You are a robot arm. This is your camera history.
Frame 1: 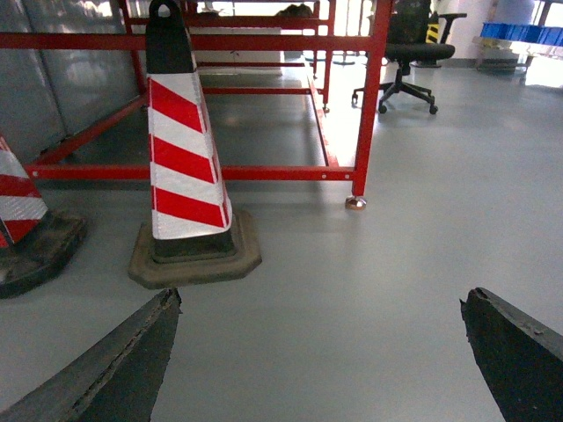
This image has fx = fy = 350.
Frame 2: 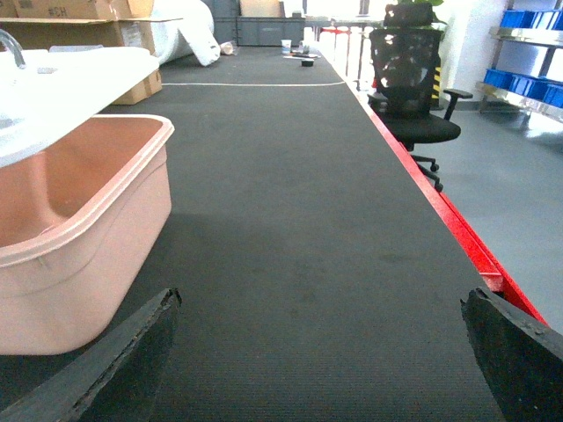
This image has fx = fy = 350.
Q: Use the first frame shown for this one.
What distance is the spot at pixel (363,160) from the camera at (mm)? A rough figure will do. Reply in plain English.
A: Its depth is about 1217 mm.
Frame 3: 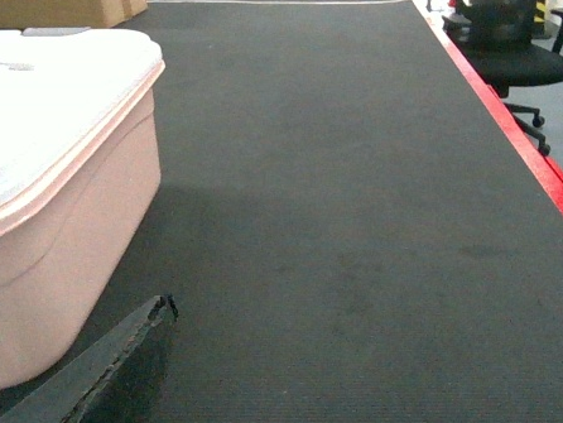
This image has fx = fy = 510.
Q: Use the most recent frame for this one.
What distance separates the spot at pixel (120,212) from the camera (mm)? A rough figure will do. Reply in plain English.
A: It's roughly 437 mm from the lens.
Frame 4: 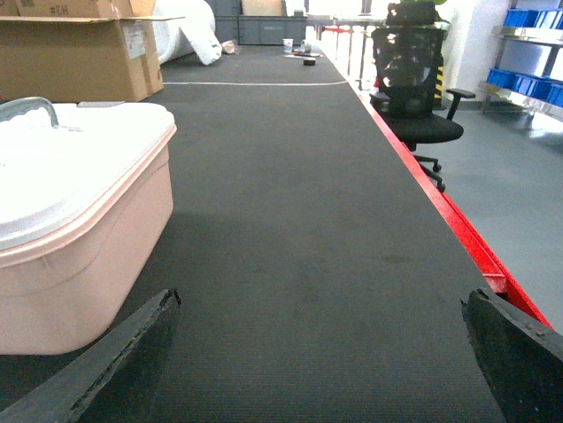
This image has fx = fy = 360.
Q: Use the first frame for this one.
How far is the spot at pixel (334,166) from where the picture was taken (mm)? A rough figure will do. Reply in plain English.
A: Close to 1280 mm.
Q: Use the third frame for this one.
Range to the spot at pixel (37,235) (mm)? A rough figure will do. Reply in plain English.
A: It's 302 mm away.
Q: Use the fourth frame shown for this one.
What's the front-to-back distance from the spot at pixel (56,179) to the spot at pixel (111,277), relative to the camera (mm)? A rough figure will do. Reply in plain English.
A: Estimated 51 mm.
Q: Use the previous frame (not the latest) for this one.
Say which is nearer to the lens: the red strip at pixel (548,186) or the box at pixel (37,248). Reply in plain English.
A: The nearer one is the box.
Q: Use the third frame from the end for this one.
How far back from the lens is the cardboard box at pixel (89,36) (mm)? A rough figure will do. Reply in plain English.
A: Around 1059 mm.
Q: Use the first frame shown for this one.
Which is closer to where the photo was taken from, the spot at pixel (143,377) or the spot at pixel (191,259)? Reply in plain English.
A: The spot at pixel (143,377).
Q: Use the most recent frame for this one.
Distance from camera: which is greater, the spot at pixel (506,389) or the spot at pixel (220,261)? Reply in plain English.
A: The spot at pixel (220,261) is more distant.
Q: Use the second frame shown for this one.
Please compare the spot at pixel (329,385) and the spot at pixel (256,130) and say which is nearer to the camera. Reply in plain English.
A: The spot at pixel (329,385) sits closer.
